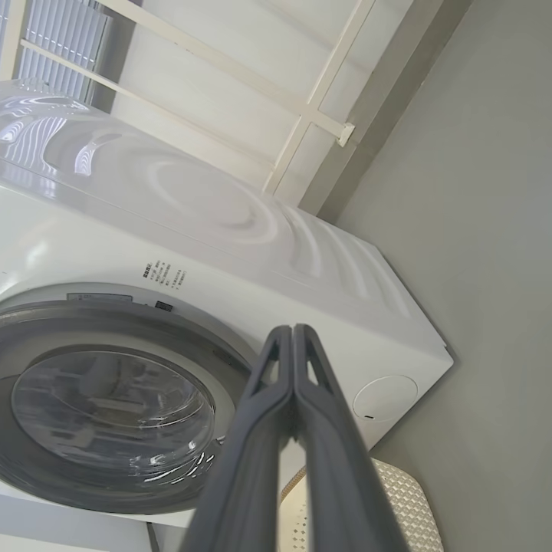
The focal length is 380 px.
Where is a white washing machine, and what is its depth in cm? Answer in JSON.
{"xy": [82, 274], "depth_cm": 42.2}
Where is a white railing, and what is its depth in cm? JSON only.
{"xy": [300, 106], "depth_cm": 103.0}
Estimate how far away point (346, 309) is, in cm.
50.5
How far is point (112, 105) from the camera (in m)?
1.022
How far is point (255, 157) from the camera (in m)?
1.129
